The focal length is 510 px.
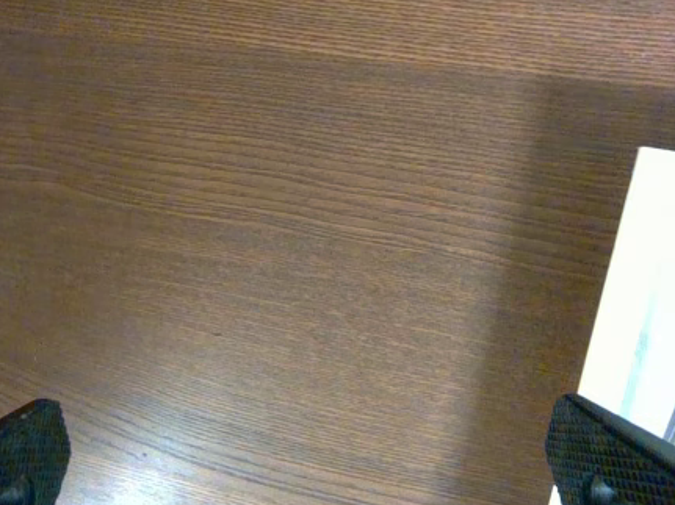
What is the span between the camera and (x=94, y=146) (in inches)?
12.69

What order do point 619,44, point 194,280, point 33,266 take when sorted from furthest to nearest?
1. point 33,266
2. point 194,280
3. point 619,44

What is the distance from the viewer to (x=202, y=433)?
328 mm

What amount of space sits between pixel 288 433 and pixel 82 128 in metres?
0.238

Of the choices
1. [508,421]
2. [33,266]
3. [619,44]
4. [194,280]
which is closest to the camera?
[619,44]

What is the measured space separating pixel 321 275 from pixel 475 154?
0.365 ft

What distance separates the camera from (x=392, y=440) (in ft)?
1.005

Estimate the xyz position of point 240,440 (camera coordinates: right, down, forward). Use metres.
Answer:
(-0.062, 0.120, 0.323)

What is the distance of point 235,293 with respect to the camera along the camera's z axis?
1.032ft

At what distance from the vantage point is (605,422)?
81 millimetres

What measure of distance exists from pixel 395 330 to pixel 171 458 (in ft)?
0.571

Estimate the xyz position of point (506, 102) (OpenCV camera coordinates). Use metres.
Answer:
(0.091, -0.081, 0.277)

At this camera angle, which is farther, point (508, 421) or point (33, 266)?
point (33, 266)

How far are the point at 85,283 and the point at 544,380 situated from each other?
0.292 meters

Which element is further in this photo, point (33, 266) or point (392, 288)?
point (33, 266)

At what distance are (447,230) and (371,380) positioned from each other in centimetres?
9.9

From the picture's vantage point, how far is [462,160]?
0.932 feet

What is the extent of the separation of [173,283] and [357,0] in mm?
204

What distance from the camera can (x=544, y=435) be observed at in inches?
11.45

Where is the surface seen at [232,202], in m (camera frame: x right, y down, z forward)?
(-0.065, -0.031, 0.310)

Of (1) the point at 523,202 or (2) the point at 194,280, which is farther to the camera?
(2) the point at 194,280

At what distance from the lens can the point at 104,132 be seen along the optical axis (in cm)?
32.0

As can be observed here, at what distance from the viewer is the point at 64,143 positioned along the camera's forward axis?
12.83 inches
